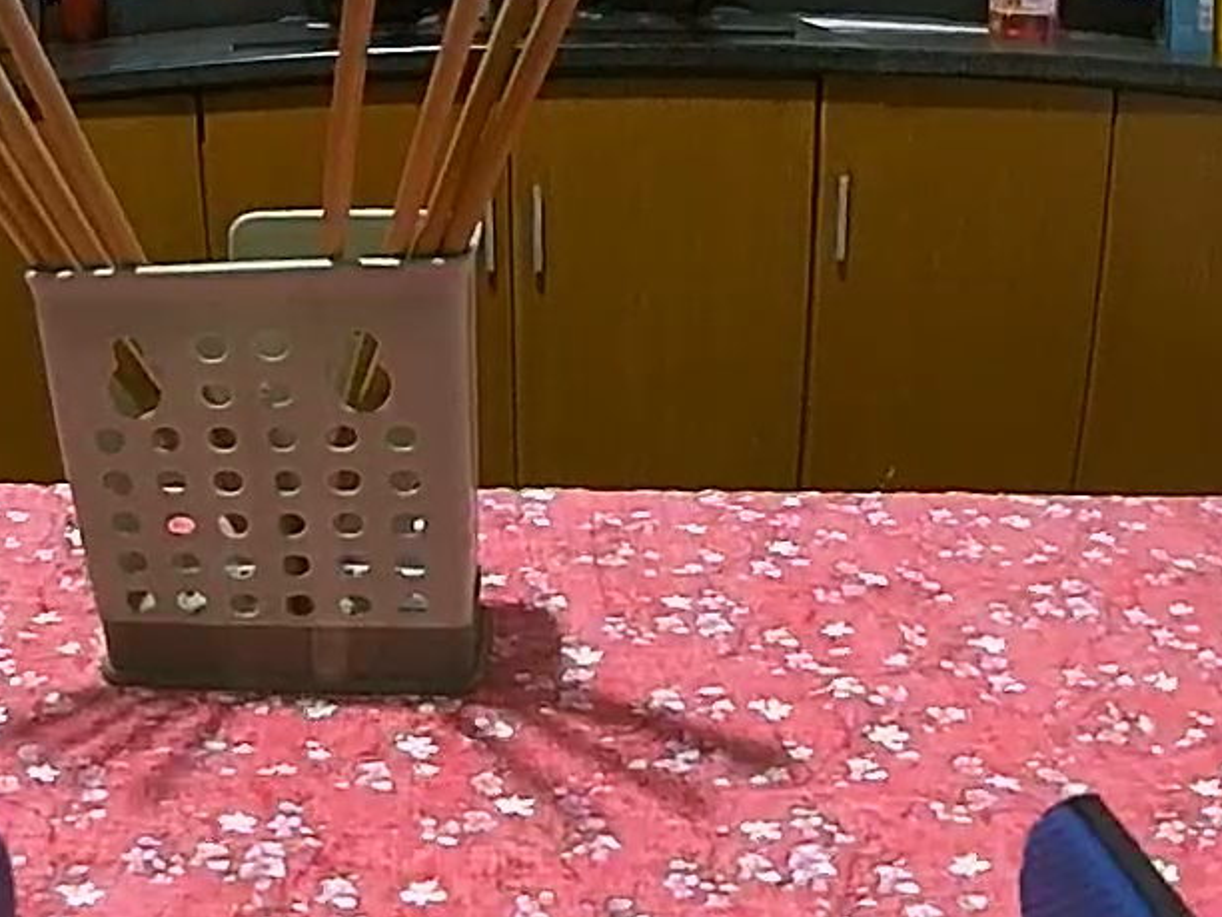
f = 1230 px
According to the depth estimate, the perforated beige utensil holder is 37.1 centimetres from the camera.
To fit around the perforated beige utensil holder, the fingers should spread 12.8 centimetres.
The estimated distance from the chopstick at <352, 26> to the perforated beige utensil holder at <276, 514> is 15.3 centimetres.
